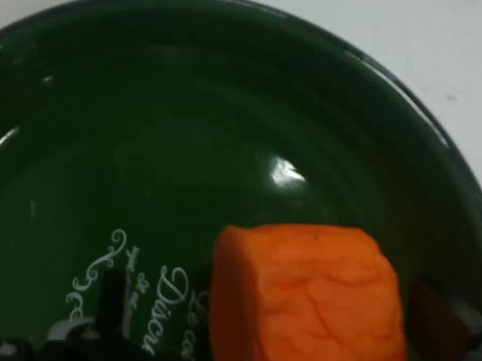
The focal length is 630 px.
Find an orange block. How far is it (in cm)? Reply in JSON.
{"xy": [309, 303], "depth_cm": 17.6}
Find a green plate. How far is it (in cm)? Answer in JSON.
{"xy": [38, 152], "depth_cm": 24.2}
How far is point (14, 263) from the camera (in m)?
0.232
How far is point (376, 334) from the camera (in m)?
0.175
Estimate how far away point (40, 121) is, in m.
0.244
